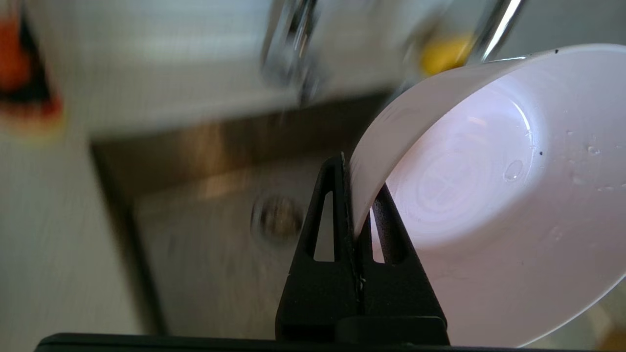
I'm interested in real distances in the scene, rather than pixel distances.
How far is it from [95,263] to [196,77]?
25.5 cm

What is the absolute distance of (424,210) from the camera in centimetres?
18.6

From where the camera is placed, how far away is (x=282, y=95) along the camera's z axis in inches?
18.06

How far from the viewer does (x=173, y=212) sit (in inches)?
21.29

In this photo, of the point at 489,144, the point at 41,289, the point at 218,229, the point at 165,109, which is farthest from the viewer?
the point at 218,229

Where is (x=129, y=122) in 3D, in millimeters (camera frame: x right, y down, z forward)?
(-213, -67, 361)

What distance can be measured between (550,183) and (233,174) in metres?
0.458

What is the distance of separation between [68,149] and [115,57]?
126 millimetres

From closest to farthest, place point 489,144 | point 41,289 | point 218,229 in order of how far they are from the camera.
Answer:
point 489,144, point 41,289, point 218,229

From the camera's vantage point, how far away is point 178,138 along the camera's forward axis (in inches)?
15.84

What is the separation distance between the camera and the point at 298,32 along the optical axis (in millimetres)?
394

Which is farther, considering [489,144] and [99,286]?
[99,286]

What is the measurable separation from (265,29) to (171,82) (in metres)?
0.154

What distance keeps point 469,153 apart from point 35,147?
0.392 m

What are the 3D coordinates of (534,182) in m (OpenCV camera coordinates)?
(0.124, 0.001, 0.177)

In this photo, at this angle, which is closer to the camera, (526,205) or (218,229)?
(526,205)

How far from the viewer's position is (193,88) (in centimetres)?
41.1

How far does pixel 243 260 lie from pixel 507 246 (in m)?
0.445

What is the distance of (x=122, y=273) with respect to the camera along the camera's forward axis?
294mm

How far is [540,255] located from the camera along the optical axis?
178 mm

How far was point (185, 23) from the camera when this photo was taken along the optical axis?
0.389 m

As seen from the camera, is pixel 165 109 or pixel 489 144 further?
pixel 165 109

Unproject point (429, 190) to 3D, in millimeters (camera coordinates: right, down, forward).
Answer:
(66, 6, 181)
